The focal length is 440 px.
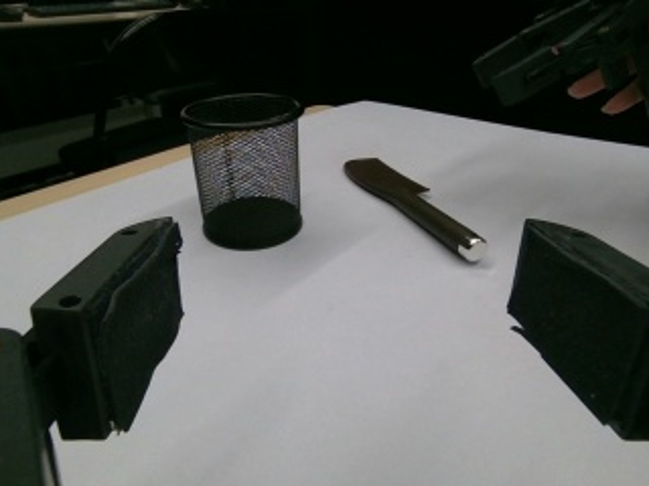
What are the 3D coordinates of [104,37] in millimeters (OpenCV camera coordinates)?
(-549, -513, 1079)

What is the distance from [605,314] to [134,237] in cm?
9.1

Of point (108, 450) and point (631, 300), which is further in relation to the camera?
point (108, 450)

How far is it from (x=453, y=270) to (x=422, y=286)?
31 mm

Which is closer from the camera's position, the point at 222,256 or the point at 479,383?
the point at 479,383

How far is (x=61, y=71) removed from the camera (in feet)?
5.27

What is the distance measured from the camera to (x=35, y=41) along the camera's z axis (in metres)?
0.99

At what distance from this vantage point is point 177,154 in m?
0.58

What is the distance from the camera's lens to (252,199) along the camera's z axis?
12.63 inches

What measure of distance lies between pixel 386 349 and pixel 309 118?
1.563 ft

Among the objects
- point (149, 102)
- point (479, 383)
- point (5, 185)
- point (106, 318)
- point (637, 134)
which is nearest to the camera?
point (106, 318)

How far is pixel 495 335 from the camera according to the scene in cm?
26.1

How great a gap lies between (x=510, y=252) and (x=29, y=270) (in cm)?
36.1

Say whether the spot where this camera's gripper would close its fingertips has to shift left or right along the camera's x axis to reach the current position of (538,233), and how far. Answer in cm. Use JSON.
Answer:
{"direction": "right", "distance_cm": 3.8}

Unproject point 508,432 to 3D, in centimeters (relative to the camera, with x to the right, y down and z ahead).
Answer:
(8.5, 8.8, 20.5)

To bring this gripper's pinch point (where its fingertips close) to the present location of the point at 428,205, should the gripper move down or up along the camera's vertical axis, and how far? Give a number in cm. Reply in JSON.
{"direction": "up", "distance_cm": 3.3}

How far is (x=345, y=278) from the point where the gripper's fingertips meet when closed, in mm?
200

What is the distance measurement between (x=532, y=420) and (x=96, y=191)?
0.42 m

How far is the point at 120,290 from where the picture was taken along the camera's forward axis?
74 millimetres

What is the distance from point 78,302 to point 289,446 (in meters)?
0.15

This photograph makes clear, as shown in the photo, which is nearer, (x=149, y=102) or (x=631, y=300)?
(x=631, y=300)

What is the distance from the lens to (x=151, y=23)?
2.882ft

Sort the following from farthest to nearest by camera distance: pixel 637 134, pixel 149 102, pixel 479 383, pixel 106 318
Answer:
pixel 149 102, pixel 637 134, pixel 479 383, pixel 106 318

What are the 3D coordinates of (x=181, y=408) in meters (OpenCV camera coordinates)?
(-0.071, 0.082, 0.216)

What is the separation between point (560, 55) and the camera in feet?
0.99

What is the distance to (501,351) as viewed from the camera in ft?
0.82

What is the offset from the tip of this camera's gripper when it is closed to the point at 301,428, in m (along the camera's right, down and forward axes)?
(-0.019, 0.085, 0.095)
